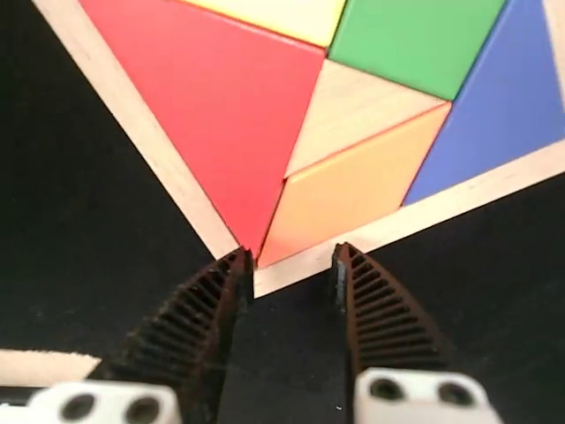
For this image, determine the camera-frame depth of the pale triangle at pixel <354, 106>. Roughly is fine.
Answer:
I'd estimate 12 centimeters.
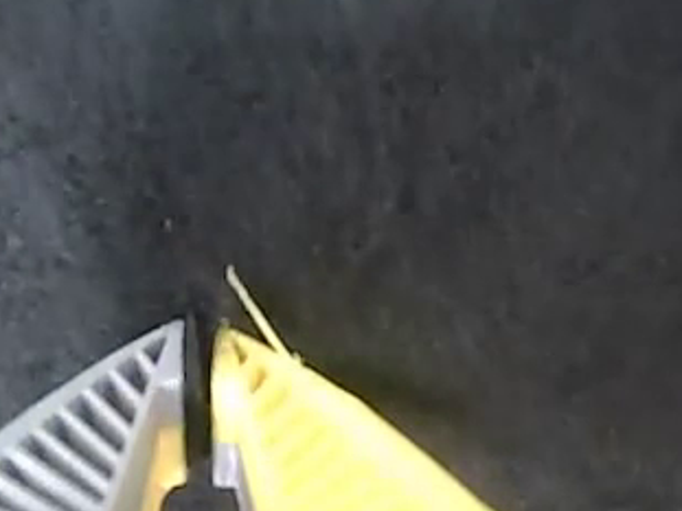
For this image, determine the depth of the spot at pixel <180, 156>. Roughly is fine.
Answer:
I'd estimate 10 centimeters.
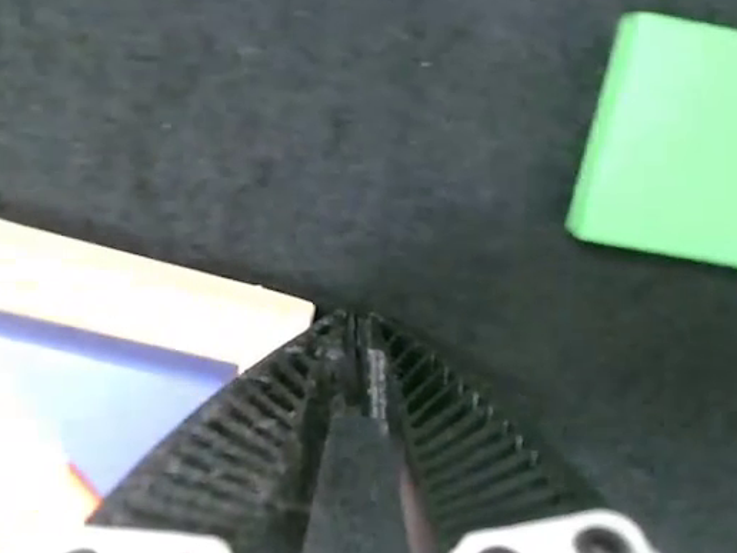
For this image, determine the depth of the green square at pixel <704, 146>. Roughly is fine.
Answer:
I'd estimate 10 centimeters.
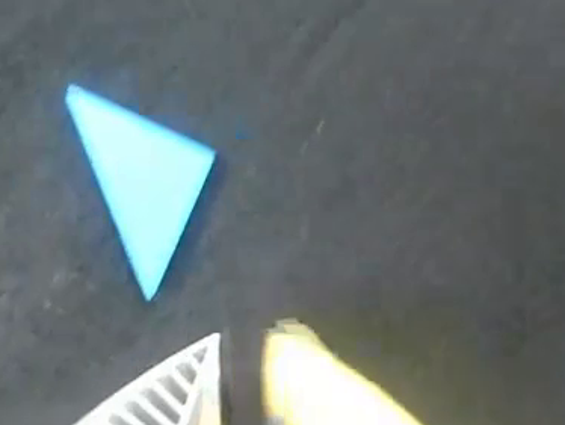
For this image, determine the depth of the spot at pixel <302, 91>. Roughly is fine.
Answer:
I'd estimate 16 centimeters.
